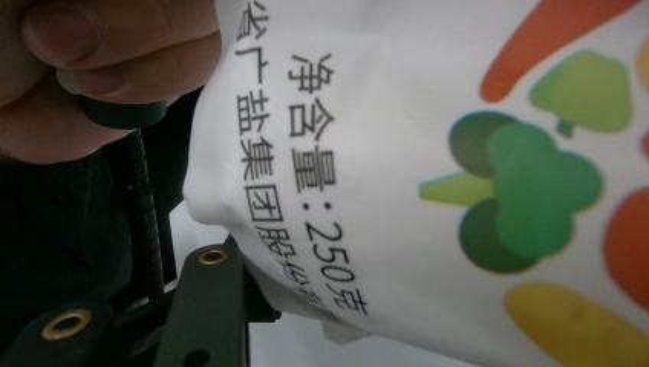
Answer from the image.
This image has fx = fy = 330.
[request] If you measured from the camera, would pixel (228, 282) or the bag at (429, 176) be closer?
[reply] The bag at (429, 176) is the nearer one.
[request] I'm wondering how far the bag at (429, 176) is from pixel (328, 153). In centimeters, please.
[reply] Best guess: 1.8 cm.
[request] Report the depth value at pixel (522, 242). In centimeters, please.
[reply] About 5.1 cm from the camera.
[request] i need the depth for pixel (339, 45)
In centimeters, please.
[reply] It's about 6.1 cm away.
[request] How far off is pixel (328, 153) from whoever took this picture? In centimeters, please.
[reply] It's roughly 6.2 cm from the lens.
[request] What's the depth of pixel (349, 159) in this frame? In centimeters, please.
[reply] It's 6.0 cm away.
